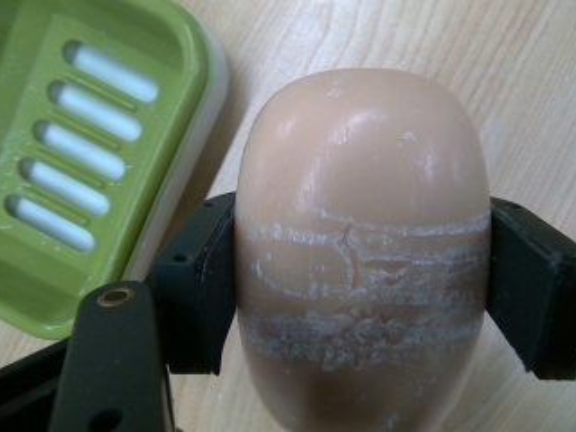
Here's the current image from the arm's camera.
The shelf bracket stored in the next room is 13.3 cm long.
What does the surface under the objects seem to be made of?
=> It seems to be made of light-coloured wood or a wood-look material.
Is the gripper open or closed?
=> Closed on a tan object
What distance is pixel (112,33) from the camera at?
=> around 155 mm
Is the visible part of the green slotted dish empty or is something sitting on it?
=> The visible part of the green dish is empty.
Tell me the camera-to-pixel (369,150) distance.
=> around 62 mm
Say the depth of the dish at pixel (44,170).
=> around 164 mm
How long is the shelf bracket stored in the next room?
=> The shelf bracket is 13.3 cm long.
